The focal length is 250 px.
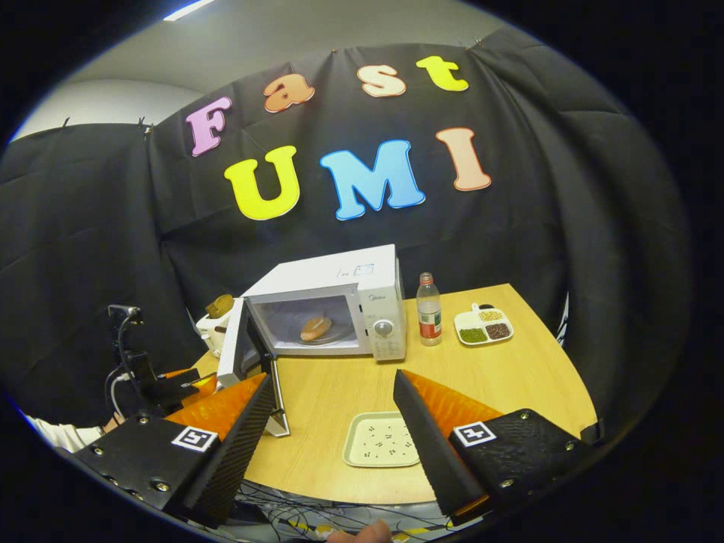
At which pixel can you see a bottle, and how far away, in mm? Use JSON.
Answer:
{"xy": [427, 309], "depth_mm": 556}

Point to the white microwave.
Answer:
(329, 301)

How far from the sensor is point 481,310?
0.661 metres

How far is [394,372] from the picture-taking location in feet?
1.724

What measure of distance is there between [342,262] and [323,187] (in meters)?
0.396

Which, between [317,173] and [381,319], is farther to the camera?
[317,173]

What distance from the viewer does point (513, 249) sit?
0.835 m

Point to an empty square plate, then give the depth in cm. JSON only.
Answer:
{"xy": [383, 440], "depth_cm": 33.9}

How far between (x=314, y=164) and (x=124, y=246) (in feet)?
3.363

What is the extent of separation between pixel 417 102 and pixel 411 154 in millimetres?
282

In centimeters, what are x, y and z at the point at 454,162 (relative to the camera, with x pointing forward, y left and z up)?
(78.8, -36.6, 46.7)

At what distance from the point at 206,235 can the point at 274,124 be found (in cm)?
64.6

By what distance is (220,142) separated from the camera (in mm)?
795

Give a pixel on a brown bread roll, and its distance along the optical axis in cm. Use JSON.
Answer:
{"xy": [315, 328], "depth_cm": 70.4}

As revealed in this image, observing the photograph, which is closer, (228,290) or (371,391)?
(371,391)

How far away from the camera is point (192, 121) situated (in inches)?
29.35

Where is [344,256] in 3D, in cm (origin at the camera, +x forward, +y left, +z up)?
(72.8, 5.3, 5.1)

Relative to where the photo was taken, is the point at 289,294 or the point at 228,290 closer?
the point at 289,294

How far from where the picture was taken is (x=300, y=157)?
82.7 centimetres

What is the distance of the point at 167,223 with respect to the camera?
2.778 feet

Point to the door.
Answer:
(234, 346)

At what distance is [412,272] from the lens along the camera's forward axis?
0.940 m
